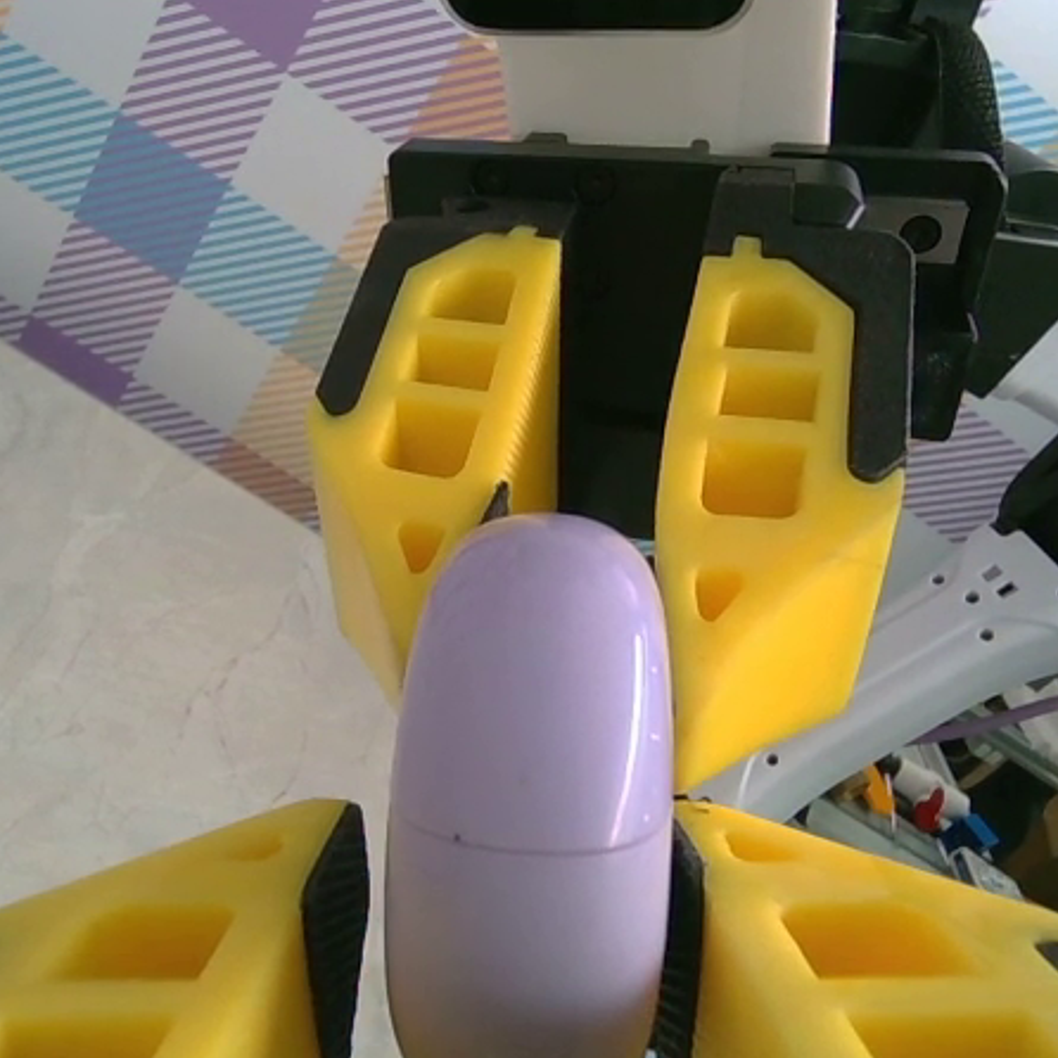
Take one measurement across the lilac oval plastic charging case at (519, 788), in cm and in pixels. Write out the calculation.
Actual size ≈ 2.1 cm
Endpoints: (390, 788), (670, 788)
Size in the image = 670 − 390 = 280 px
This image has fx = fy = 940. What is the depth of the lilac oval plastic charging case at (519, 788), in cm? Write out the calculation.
Depth = focal length × actual size ÷ size in the image = 940 × 2.1 ÷ 280 = 7.0 cm
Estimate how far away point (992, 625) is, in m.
0.410
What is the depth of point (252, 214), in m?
0.668
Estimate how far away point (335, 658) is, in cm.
60.1
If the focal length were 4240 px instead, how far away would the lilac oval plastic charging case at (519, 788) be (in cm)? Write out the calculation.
Depth = focal length × actual size ÷ size in the image = 4240 × 2.1 ÷ 280 = 31.8 cm
